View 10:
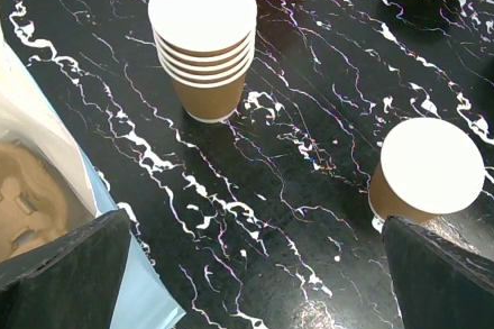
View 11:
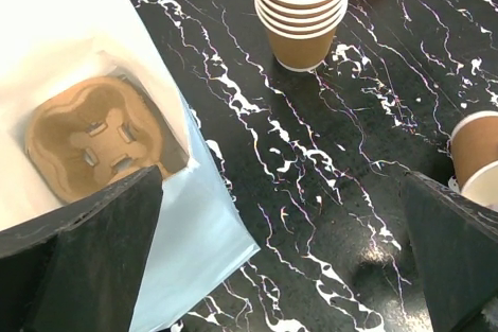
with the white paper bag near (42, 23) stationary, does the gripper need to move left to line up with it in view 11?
yes
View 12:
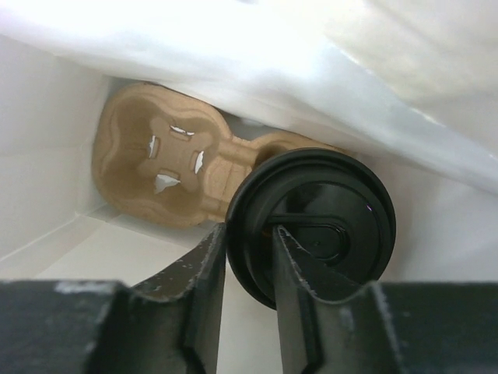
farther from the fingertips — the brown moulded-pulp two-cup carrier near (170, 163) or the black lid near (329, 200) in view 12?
the brown moulded-pulp two-cup carrier
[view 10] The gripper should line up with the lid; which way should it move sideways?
left
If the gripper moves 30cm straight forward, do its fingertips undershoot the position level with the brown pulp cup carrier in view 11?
no
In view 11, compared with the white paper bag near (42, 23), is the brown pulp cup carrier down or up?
down
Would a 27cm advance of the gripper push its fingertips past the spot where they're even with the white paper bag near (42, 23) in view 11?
yes
